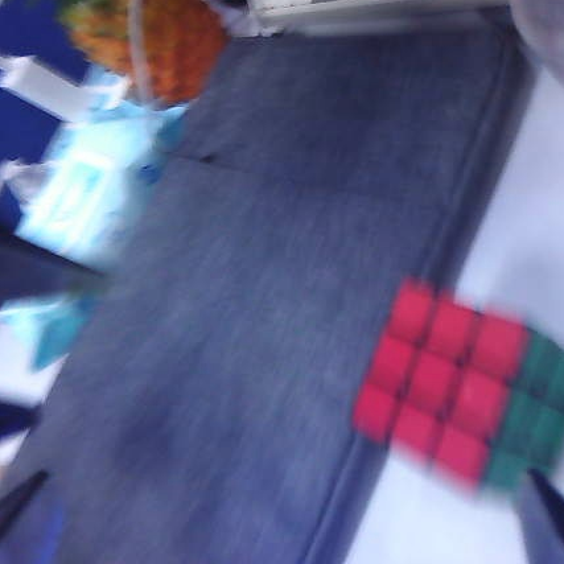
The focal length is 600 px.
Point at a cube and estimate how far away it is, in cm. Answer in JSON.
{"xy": [482, 395], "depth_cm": 19.3}
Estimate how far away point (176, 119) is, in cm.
47.3
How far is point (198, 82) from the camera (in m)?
0.496
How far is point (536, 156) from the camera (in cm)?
28.1
